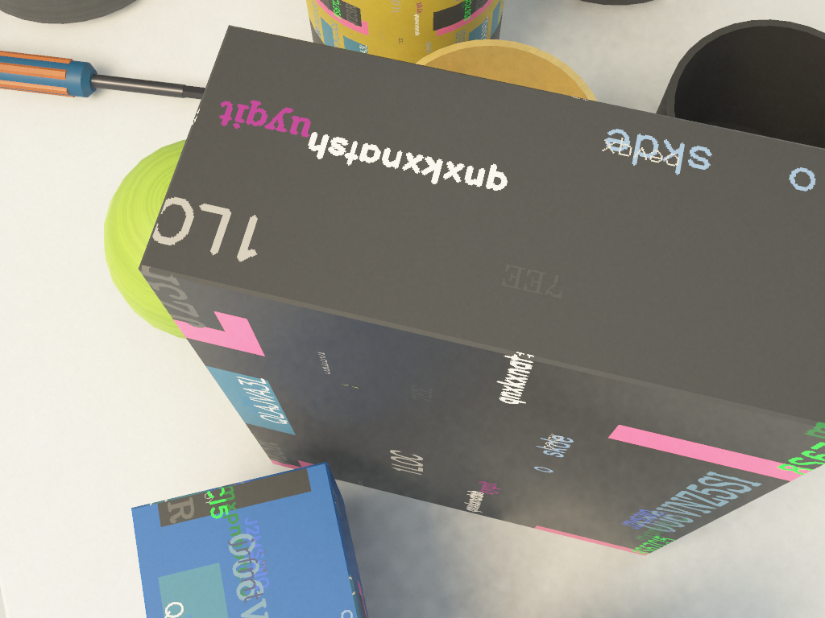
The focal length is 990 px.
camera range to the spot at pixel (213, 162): 218 mm
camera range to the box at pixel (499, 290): 207 mm
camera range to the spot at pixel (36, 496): 402 mm
